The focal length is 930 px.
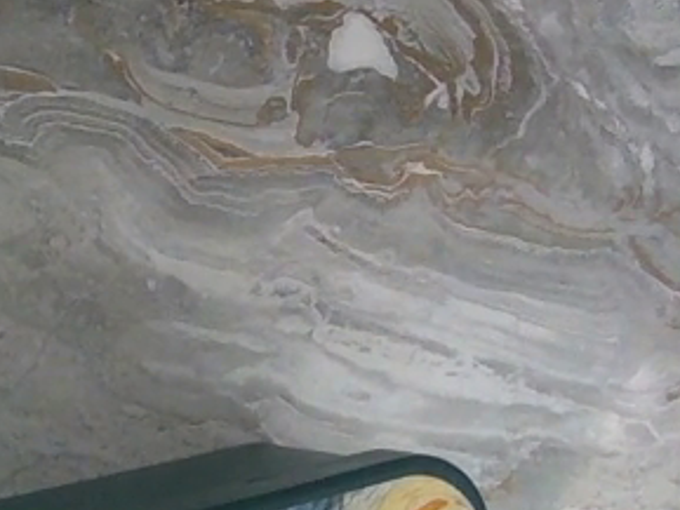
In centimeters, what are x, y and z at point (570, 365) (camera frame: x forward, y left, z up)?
(28.1, -6.7, -3.3)

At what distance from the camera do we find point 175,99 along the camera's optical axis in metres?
0.228

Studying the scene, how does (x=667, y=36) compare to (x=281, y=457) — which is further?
(x=667, y=36)

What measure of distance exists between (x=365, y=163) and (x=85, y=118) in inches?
3.06

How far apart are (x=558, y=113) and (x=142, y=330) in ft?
0.484

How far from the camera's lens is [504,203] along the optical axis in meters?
0.276

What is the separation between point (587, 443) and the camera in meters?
0.281

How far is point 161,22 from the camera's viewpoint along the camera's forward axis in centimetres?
22.8

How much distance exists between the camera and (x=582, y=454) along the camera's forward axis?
0.916 ft

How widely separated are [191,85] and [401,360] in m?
0.092

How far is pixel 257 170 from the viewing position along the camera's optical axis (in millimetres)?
237

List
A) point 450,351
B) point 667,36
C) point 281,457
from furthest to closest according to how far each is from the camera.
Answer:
point 667,36, point 450,351, point 281,457

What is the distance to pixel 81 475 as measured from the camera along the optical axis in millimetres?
205

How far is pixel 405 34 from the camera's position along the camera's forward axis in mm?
266

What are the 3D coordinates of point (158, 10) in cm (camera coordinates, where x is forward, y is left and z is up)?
(22.8, 4.6, 6.1)

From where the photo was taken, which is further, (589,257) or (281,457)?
(589,257)

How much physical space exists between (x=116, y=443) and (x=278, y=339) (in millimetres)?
49

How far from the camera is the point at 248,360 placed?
0.230m

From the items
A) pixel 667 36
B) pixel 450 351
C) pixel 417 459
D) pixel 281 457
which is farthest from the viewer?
pixel 667 36

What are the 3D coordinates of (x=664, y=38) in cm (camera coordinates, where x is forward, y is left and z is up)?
(31.7, -10.5, 7.0)

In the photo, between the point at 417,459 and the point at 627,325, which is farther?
the point at 627,325

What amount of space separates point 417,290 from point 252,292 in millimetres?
50

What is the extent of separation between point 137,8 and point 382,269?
9.4 centimetres
